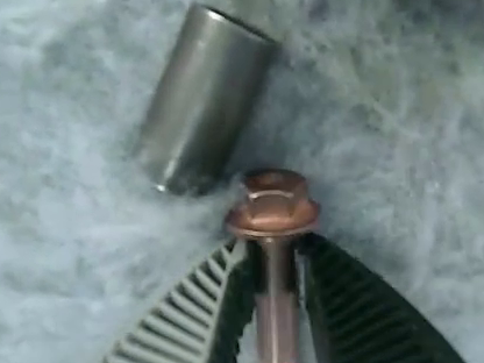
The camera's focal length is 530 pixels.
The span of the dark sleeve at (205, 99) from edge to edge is 18mm.
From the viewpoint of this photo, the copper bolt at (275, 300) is 115mm away.
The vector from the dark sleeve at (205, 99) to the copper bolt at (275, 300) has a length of 46mm.
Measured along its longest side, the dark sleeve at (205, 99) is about 36mm.
